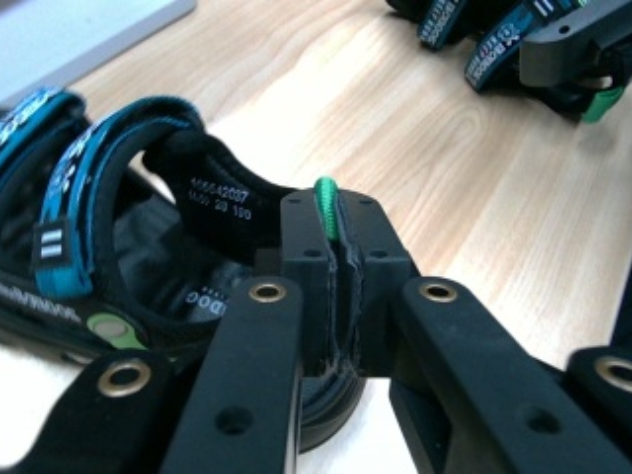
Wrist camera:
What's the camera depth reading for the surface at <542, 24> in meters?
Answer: 0.247
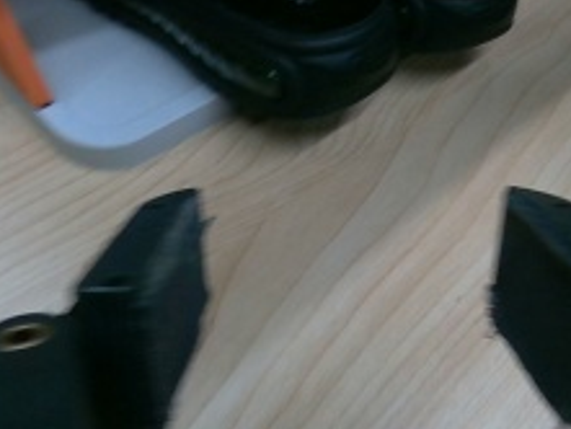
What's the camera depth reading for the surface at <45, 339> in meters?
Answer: 0.072
